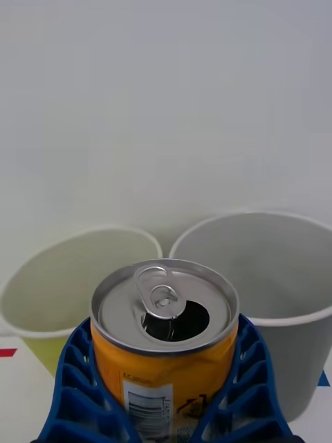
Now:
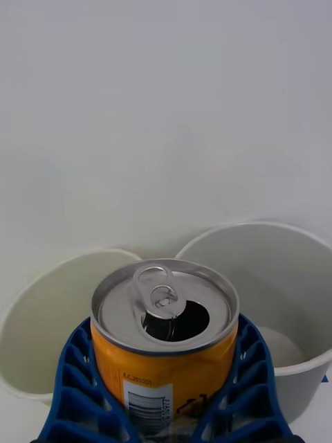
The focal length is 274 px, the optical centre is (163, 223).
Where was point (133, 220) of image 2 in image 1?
[145, 198]
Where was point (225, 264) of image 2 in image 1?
[229, 251]
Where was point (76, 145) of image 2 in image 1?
[103, 117]
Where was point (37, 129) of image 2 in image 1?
[71, 99]
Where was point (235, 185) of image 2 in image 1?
[244, 171]
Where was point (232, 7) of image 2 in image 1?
[252, 5]
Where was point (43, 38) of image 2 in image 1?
[90, 19]
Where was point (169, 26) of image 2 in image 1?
[197, 17]
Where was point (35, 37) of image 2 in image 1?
[83, 18]
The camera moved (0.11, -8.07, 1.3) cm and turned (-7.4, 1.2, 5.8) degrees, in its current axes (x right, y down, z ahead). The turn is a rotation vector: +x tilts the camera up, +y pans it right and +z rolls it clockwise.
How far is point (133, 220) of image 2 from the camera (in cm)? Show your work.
Same point in image 1: (145, 198)
Lens distortion: small
Without the rotation = (145, 198) rotated by (7.4, -1.2, -5.8) degrees = (135, 164)
Shift in y = 164 - 220 = -56 px
Pixels from centre = 164 - 223 = -59 px
Depth = (focal length * move down - pixels from centre * move ahead) / shift = (274 * (-8.07) - (-59) * 1.3) / (-56) = (-2211.18 - (-76.7)) / (-56) = -2134.48 / (-56) = 38.1 cm
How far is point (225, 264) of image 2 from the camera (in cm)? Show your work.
Same point in image 1: (229, 251)
Lens distortion: small
Without the rotation = (229, 251) rotated by (7.4, -1.2, -5.8) degrees = (223, 209)
Shift in y = 209 - 264 = -55 px
Pixels from centre = 209 - 223 = -14 px
Depth = (focal length * move down - pixels from centre * move ahead) / shift = (274 * (-8.07) - (-14) * 1.3) / (-55) = (-2211.18 - (-18.2)) / (-55) = -2192.98 / (-55) = 39.9 cm
